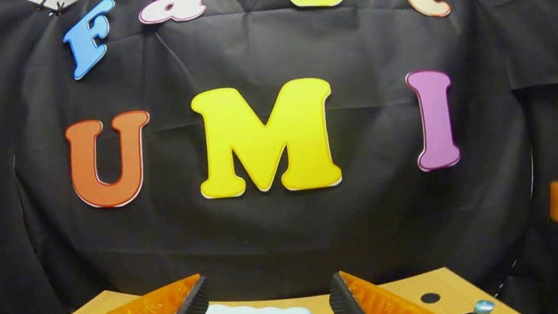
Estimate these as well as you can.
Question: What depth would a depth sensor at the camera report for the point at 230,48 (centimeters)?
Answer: The camera depth at the point at 230,48 is 59.5 centimetres.

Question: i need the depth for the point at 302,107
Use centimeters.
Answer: From the viewpoint of this photo, the point at 302,107 is 58.7 centimetres away.

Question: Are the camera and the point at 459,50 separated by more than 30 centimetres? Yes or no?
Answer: yes

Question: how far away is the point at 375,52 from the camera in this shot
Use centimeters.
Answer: The estimated depth of the point at 375,52 from the camera is 59.8 centimetres.

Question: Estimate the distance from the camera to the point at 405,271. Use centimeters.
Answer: The point at 405,271 lies at roughly 59.6 centimetres from the camera.

